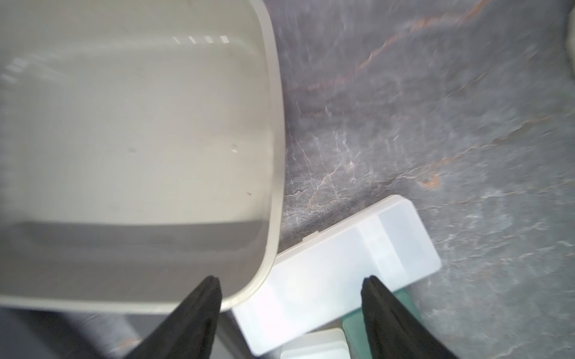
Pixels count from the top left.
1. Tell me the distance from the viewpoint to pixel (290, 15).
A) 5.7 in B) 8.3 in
B
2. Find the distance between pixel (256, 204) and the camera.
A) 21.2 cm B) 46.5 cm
A
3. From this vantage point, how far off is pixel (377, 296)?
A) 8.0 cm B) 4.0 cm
A
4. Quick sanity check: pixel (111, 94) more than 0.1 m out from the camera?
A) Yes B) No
A
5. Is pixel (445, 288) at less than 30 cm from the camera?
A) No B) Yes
B
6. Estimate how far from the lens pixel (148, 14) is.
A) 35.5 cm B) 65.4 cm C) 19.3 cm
C
